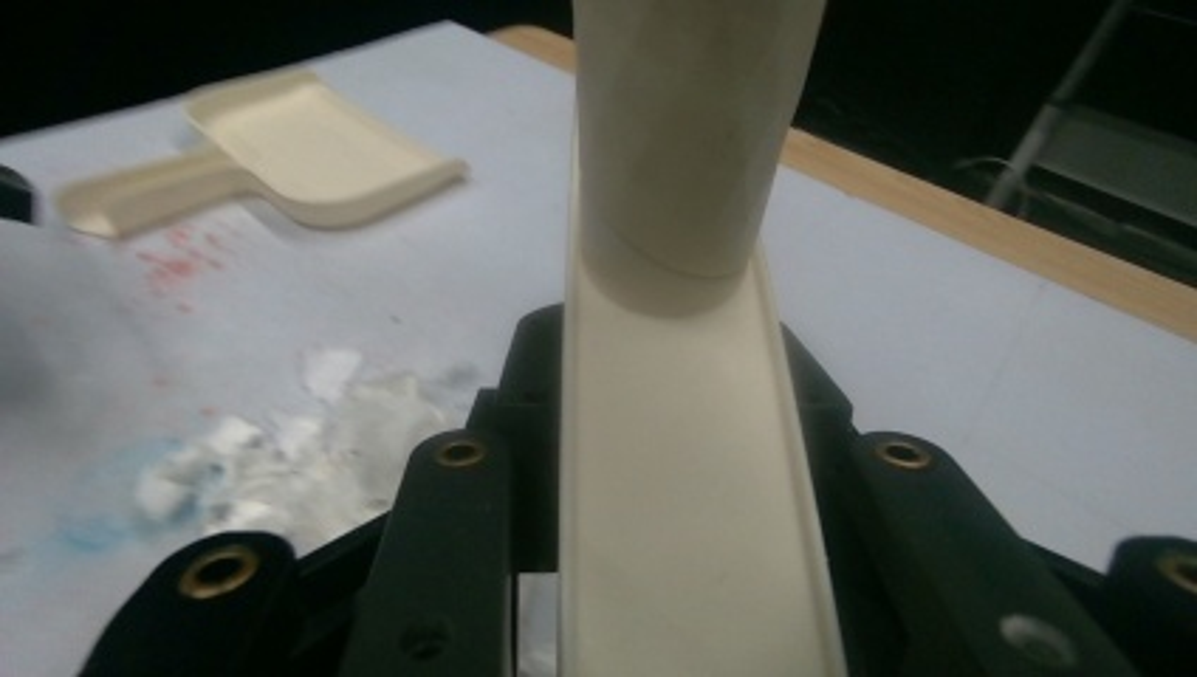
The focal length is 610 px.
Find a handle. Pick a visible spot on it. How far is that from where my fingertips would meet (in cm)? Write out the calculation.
Where the fingertips would meet: pixel (645, 385), depth ≈ 11.2 cm
Handle: pixel (117, 204), depth ≈ 30.2 cm
Forward = object depth − fingertip depth = 30.2 − 11.2 = 19.0 cm
Right of the fingertips ≈ -24.7 cm
Down from the fingertips ≈ -7.6 cm
Straight-line distance = √(forward² + right² + down²) = √(19.0² + (-24.7)² + (-7.6)²) = 32.1 cm
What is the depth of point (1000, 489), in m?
0.241
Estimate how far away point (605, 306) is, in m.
0.091
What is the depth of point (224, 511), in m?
0.206
